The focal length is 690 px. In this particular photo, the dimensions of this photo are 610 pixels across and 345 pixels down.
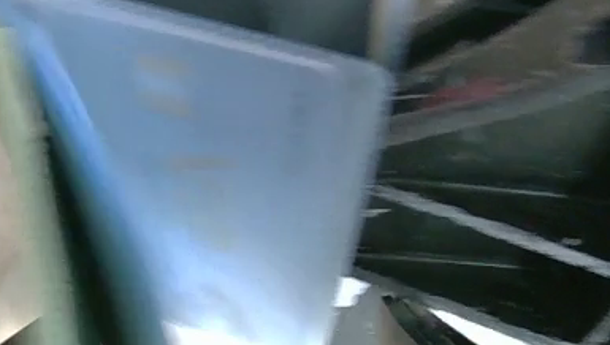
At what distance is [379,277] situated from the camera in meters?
0.133

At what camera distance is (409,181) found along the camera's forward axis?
12.2cm

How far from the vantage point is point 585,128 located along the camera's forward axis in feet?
0.371

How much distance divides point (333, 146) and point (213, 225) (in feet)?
0.098

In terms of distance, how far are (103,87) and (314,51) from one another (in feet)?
0.106

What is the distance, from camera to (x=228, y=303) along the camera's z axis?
0.140m

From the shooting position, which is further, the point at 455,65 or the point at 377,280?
the point at 377,280

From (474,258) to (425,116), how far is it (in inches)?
1.51

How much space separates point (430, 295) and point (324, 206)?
3.1cm

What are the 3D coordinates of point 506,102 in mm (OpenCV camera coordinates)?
(28, -10, 100)

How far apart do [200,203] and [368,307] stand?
0.226 meters

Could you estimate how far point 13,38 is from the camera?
98 mm

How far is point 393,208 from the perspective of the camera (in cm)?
12.7

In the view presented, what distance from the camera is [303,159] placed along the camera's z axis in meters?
0.108

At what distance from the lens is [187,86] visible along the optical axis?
100 mm

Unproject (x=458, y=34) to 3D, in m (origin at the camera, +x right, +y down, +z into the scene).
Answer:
(0.024, -0.022, 0.114)

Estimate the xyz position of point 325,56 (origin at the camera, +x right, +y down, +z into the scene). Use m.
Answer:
(0.002, -0.016, 0.097)

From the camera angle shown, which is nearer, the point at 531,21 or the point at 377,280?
the point at 531,21

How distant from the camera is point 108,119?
106mm
